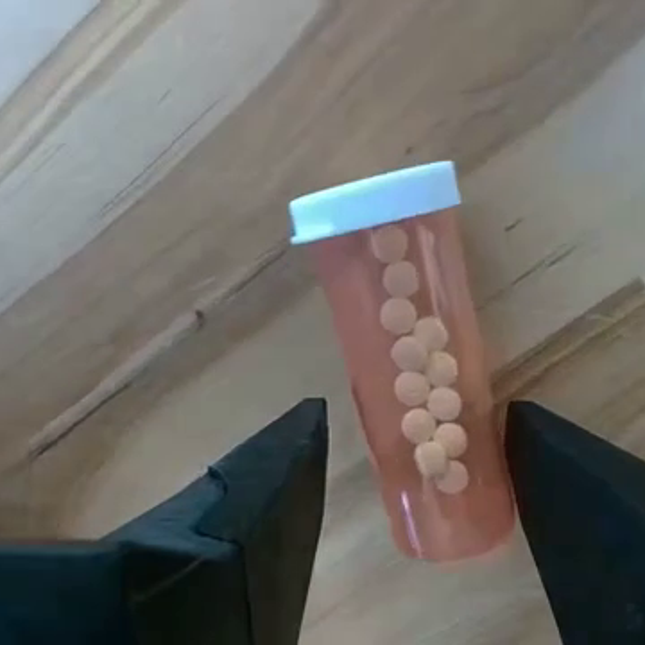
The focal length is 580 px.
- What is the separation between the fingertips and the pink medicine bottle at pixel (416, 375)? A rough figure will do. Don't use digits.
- two centimetres
